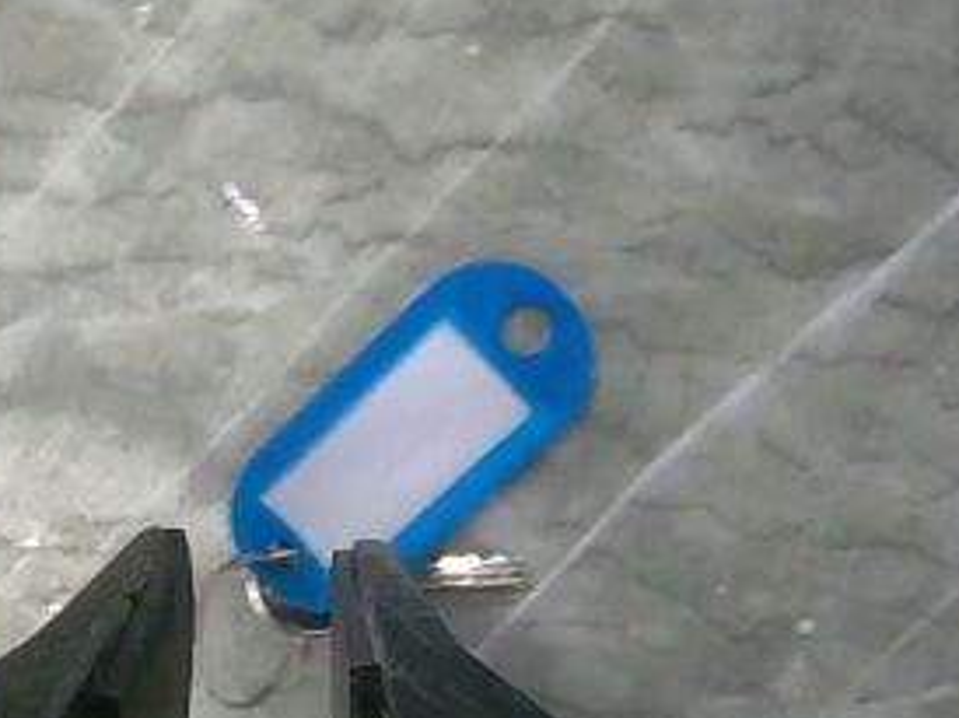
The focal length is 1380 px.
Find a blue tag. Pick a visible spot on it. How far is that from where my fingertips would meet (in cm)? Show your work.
Where the fingertips would meet: pixel (284, 552), depth: about 14.9 cm
Blue tag: pixel (477, 373), depth: about 15.6 cm
Ahead = object depth - fingertip depth = 15.6 - 14.9 = 0.7 cm
Right of the fingertips: about 2.2 cm
Down from the fingertips: about -1.9 cm
Straight-line distance = sqrt(ahead^2 + right^2 + down^2) = sqrt(0.7^2 + 2.2^2 + (-1.9)^2) = 3.0 cm
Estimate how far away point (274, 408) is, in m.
0.162
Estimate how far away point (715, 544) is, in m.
0.158
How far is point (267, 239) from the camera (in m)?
0.159
